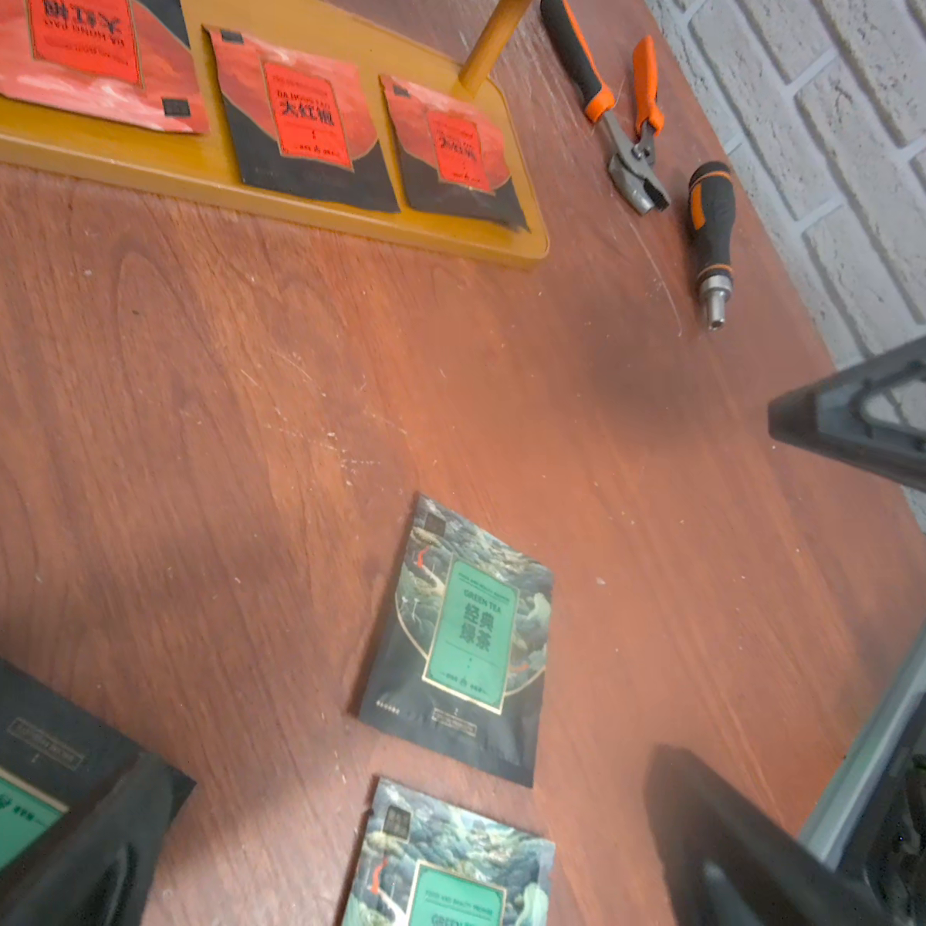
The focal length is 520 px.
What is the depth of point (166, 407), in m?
0.188
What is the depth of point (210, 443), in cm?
19.2
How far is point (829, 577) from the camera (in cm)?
38.1
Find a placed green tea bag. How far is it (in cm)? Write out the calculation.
Position in the image: (456, 683)
Opposite edges: (444, 753), (503, 542)
Size in the image = √((503 - 444)² + (753 - 542)²) = 219 px
True size ≈ 8.7 cm
Distance = focal length · true size / size in the image = 520 · 8.7 / 219 = 20.7 cm
